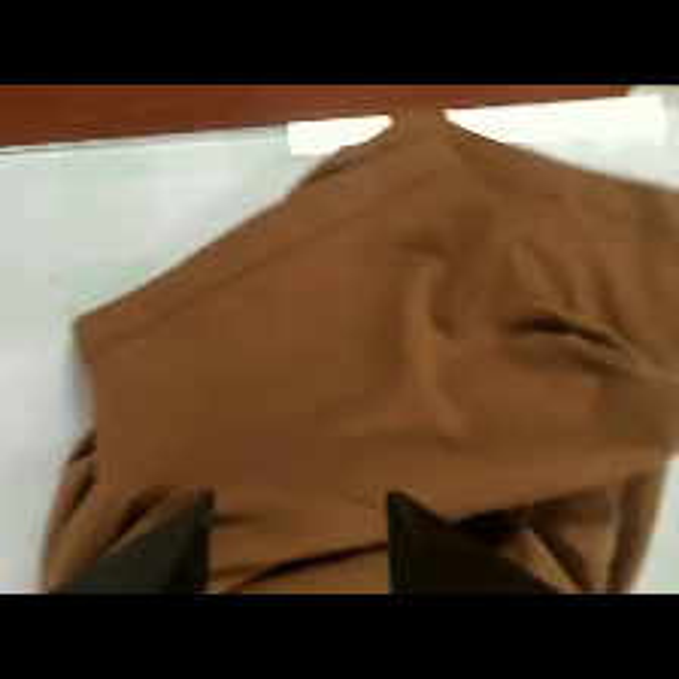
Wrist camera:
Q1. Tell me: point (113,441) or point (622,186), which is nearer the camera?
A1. In the comparison between point (113,441) and point (622,186), the closer to the camera is point (113,441).

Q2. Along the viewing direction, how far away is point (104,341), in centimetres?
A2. Judging by eye, point (104,341) is 31.9cm from the camera.

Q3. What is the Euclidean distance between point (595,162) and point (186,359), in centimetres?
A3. The direct distance between point (595,162) and point (186,359) works out to 23.8cm.

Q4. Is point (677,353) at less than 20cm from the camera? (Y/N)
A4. N

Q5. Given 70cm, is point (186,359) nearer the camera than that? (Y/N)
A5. Y

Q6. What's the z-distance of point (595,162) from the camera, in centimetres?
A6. Seen from the camera, point (595,162) lies at a depth of 36.7cm.

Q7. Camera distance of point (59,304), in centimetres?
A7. From the lens, point (59,304) is about 32.9cm away.

